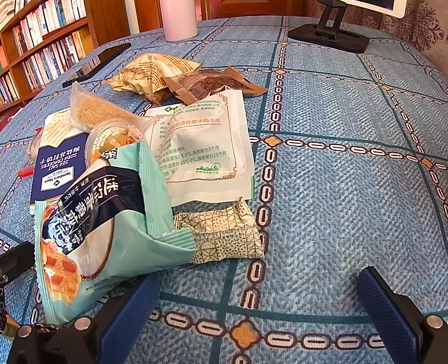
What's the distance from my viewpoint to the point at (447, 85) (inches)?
8.9 inches
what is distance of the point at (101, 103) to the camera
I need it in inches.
6.4 inches
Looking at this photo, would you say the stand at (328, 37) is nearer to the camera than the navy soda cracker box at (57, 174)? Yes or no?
no
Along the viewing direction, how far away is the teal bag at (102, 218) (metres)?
0.093 metres
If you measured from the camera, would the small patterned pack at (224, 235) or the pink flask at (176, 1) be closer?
the small patterned pack
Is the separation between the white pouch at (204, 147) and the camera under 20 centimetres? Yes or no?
yes
